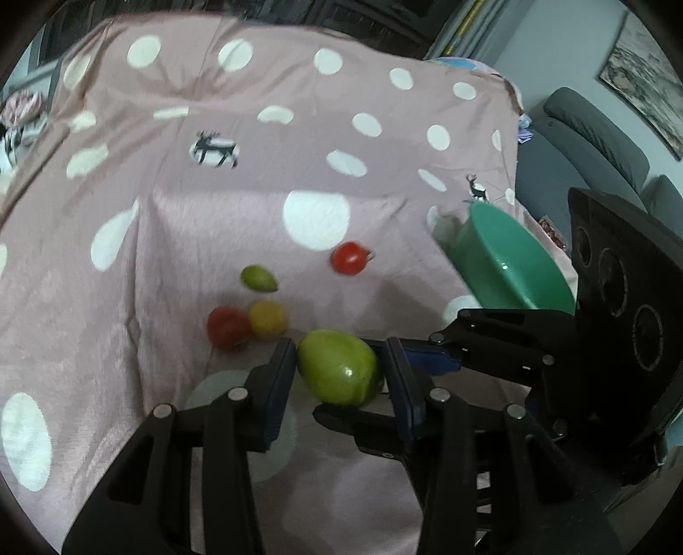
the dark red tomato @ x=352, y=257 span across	3.0 cm
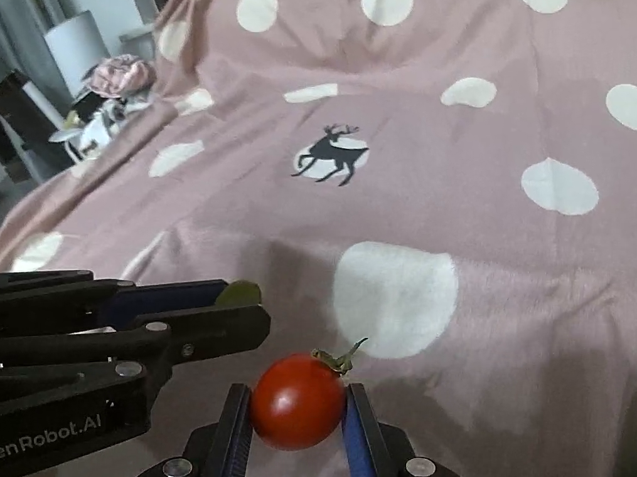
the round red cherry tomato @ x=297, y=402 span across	2.6 cm
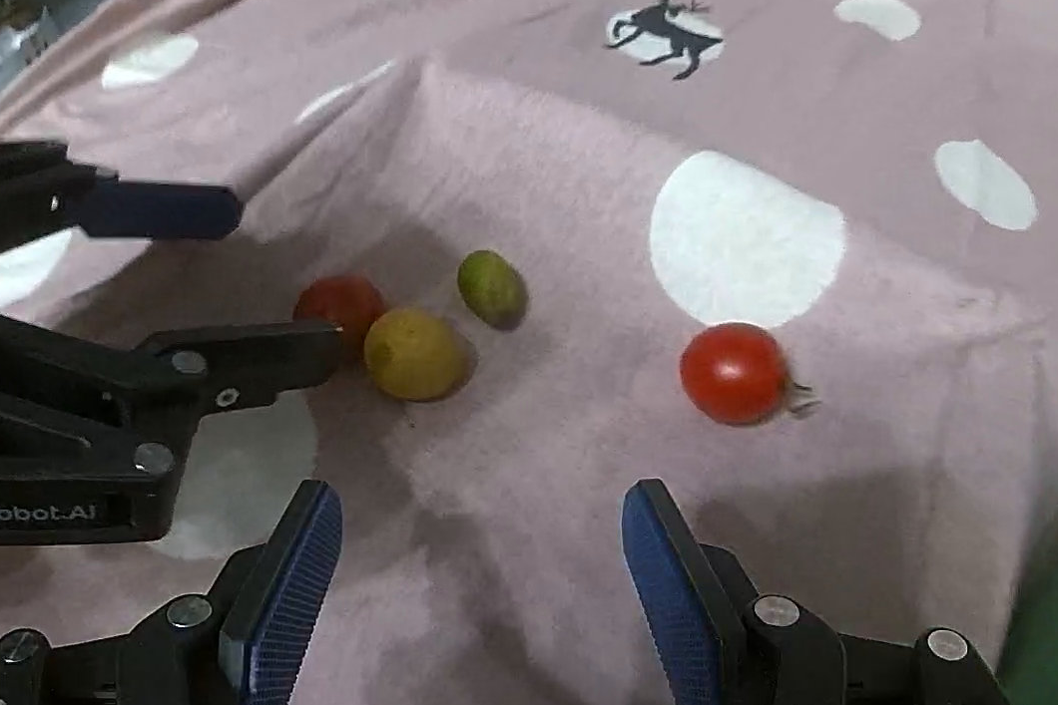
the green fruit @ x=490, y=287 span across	2.7 cm
